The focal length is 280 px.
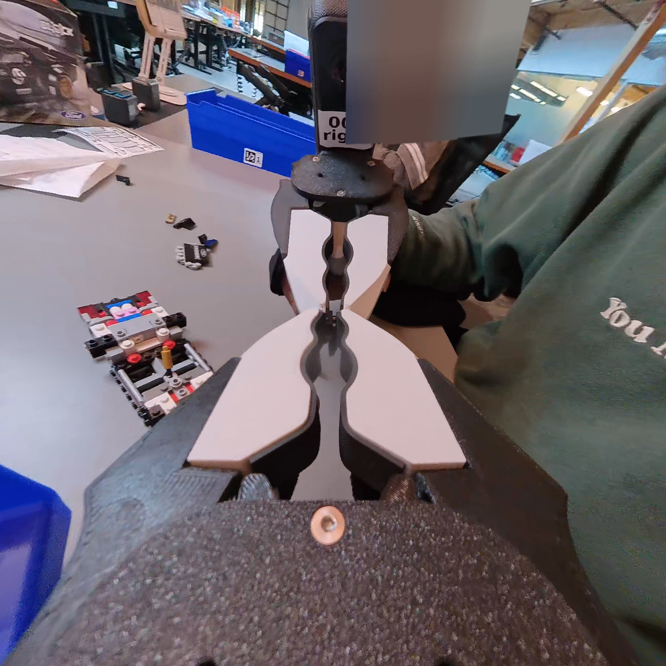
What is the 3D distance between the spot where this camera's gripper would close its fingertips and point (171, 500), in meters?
0.102

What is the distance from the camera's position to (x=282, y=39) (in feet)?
16.041

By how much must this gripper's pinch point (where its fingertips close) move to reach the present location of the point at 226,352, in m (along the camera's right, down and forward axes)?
(-0.092, 0.027, 0.101)

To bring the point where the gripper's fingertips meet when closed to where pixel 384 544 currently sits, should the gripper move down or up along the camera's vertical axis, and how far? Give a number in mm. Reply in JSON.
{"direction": "down", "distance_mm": 45}

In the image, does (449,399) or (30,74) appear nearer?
(449,399)

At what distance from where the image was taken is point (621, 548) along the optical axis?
16.9cm

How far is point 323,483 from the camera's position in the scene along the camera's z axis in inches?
7.60

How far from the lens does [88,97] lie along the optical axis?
0.451 meters

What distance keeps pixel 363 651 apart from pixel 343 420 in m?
0.041

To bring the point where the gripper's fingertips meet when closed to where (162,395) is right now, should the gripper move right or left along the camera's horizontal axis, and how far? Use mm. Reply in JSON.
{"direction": "left", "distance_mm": 113}

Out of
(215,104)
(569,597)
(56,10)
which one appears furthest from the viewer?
(215,104)

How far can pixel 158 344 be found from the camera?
0.213m

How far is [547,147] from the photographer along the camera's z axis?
3791mm

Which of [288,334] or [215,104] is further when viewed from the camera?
[215,104]

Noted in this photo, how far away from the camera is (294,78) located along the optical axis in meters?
2.157

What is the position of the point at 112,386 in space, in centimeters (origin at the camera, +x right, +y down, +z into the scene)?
(-15.4, 3.7, 19.5)

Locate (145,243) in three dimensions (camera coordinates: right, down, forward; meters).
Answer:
(-0.210, -0.100, 0.312)

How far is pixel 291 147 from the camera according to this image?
62.5cm

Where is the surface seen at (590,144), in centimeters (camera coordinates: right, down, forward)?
(24.6, -18.0, 26.7)

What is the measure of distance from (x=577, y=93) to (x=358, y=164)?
22.231ft

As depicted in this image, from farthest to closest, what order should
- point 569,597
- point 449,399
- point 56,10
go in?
point 56,10
point 449,399
point 569,597

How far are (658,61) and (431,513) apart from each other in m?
7.020

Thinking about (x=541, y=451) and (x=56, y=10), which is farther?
(x=56, y=10)

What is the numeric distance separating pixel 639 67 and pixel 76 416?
7181 millimetres

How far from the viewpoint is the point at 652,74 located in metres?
3.932

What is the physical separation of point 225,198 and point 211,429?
0.475 m

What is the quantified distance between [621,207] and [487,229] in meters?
0.131
